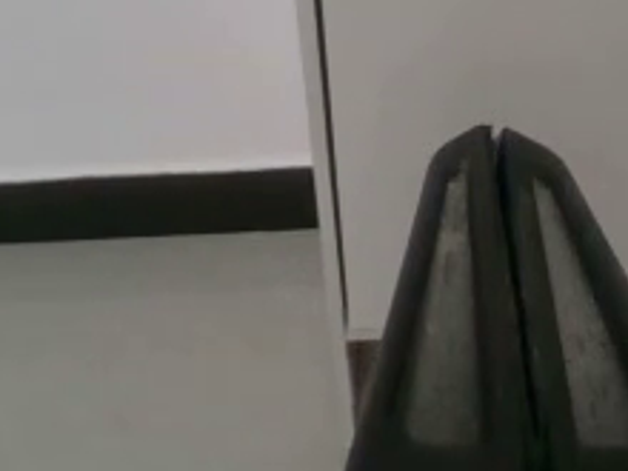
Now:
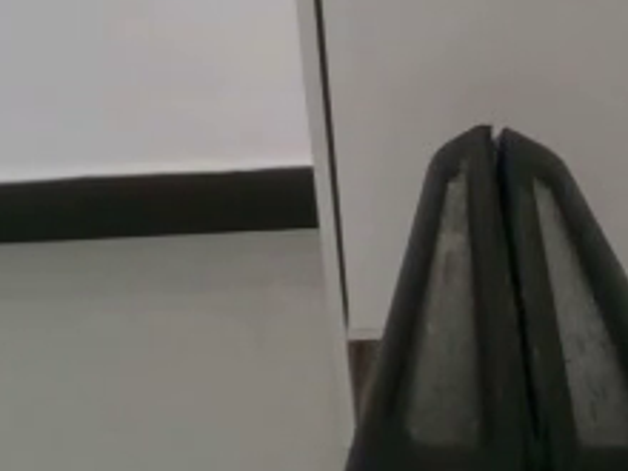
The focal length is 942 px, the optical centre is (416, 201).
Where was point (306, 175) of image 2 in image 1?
[307, 175]
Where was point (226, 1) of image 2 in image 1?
[226, 1]
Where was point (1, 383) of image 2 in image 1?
[0, 384]
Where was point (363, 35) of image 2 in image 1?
[362, 35]
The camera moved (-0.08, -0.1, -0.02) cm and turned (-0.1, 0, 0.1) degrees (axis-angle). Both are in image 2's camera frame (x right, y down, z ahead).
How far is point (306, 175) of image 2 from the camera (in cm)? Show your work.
Same point in image 1: (307, 175)
Lens distortion: small
Corrected for the turn = (307, 175) rotated by (0.1, 0, -0.1) degrees = (307, 174)
Shift in x = 307 − 306 = 1 px, too small to triangulate
Depth ≈ 84.2 cm
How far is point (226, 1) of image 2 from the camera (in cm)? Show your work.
Same point in image 1: (226, 1)
Lens distortion: small
Corrected for the turn = (226, 1) rotated by (0.1, 0, -0.1) degrees = (226, 0)
Shift in y = 0 − 1 = -1 px, too small to triangulate
Depth ≈ 73.4 cm
